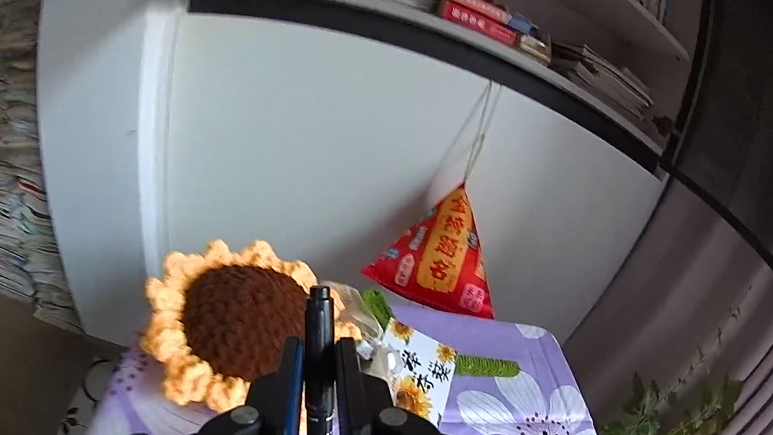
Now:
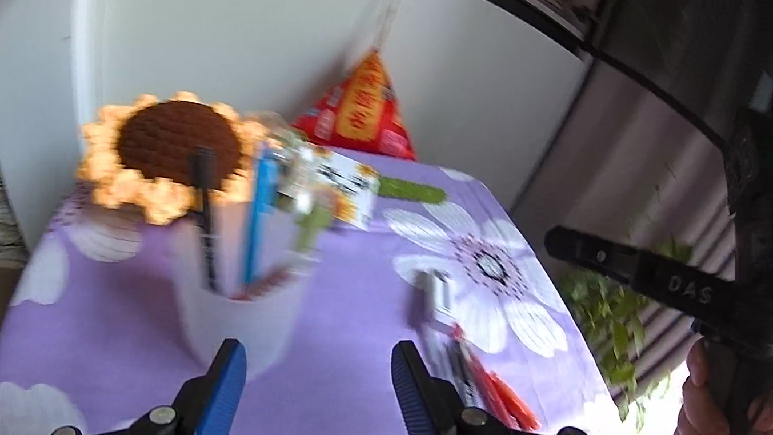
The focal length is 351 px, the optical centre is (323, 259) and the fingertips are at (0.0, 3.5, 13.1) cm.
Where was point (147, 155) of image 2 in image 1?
[218, 343]
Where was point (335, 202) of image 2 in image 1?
[413, 401]
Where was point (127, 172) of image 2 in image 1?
[196, 365]
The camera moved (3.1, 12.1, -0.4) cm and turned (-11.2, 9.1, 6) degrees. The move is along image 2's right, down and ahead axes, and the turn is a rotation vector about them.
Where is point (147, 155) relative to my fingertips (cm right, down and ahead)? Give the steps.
Match in image 1: (218, 343)
Lens distortion: too large to triangulate
Depth by eye ≈ 26.9 cm
Right of the camera ≈ -15.3 cm
Down from the camera ≈ -9.1 cm
From the fingertips = (right, down, depth) - fingertips = (-15.3, -9.1, 26.9) - (0.0, 3.5, 13.1) = (-15.3, -12.6, 13.8) cm
Between the fingers? no
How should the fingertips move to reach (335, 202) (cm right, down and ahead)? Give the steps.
Match in image 1: (413, 401)
Lens distortion: too large to triangulate
Depth by eye ≈ 34.4 cm
Right of the camera = (x - centre x) * depth / focal length = (335 - 323) * 34.4 / 351 = 1.2 cm
Down from the camera = (y - centre y) * depth / focal length = (202 - 259) * 34.4 / 351 = -5.6 cm
From the fingertips = (right, down, depth) - fingertips = (1.2, -5.6, 34.4) - (0.0, 3.5, 13.1) = (1.2, -9.1, 21.3) cm
Between the fingers? no
